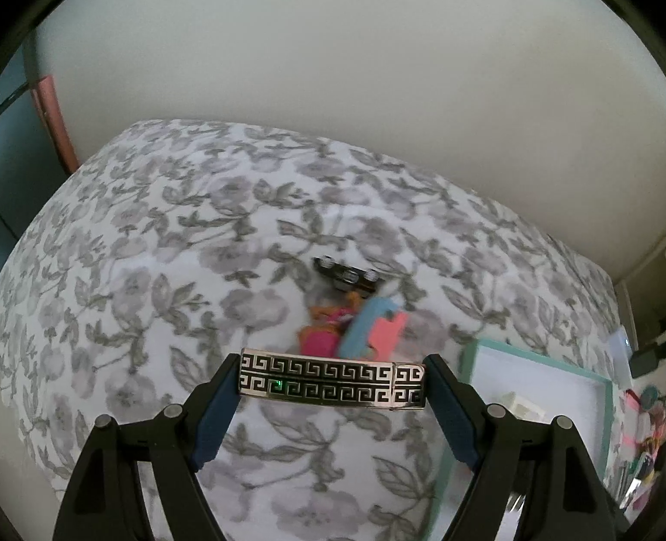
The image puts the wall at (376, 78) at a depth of 35.2 cm.
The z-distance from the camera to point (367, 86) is 36.8 cm.
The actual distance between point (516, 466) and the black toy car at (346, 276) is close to 21.5 cm.
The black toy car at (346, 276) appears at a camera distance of 24.9 cm.
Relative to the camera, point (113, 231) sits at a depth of 29.0 cm.
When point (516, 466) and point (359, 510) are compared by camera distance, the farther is point (359, 510).
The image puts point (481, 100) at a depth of 31.3 cm.
